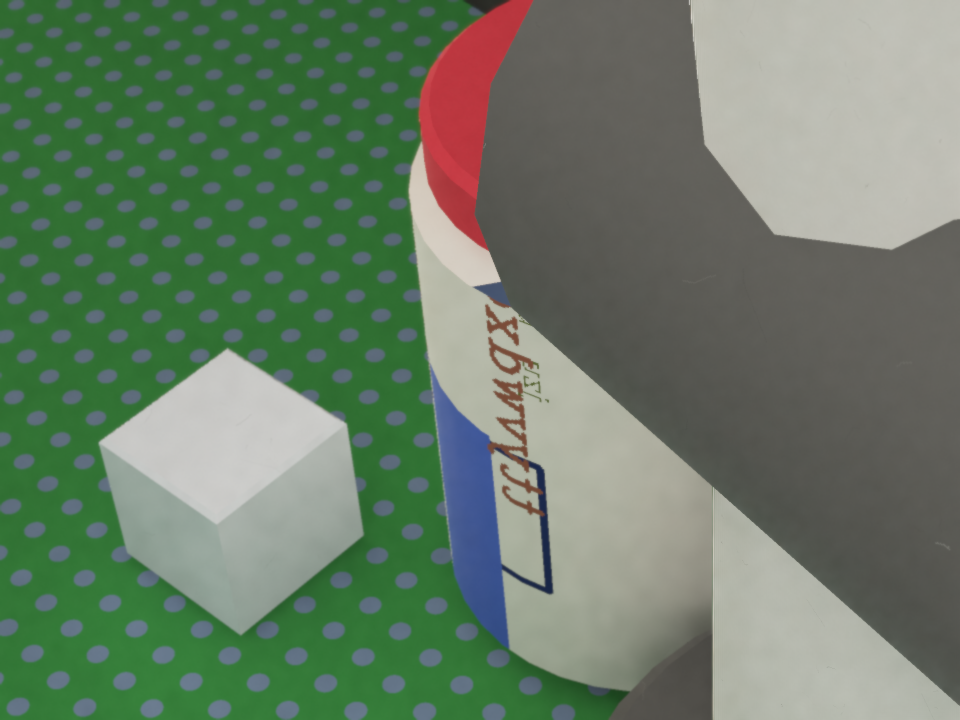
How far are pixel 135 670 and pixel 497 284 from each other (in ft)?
0.455

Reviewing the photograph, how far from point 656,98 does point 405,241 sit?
0.300m

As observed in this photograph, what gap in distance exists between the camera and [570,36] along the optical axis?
0.311 m

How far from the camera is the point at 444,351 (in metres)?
0.443

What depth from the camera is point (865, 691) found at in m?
0.331

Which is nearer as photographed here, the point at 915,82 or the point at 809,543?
the point at 915,82

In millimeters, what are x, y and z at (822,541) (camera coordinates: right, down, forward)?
(43, 23, 293)

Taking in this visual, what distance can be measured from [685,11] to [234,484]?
21.3cm

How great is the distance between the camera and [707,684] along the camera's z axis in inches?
17.33

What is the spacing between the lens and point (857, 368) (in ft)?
0.896

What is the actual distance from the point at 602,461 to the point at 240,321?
6.71 inches

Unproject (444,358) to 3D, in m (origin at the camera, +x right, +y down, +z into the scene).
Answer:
(-0.007, 0.000, 0.445)

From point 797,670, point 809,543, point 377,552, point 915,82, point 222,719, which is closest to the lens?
point 915,82

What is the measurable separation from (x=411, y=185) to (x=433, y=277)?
2.0 cm

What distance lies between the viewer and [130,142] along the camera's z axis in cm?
63.5

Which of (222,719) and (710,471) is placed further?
(222,719)

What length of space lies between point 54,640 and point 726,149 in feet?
0.874

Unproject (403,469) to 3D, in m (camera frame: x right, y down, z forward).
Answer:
(-0.018, 0.025, 0.536)

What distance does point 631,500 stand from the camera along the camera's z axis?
0.438m

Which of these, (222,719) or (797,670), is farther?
(222,719)

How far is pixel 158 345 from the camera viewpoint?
1.882 feet

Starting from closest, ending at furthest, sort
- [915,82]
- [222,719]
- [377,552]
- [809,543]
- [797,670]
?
[915,82] → [809,543] → [797,670] → [222,719] → [377,552]

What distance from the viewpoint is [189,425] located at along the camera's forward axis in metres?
0.497
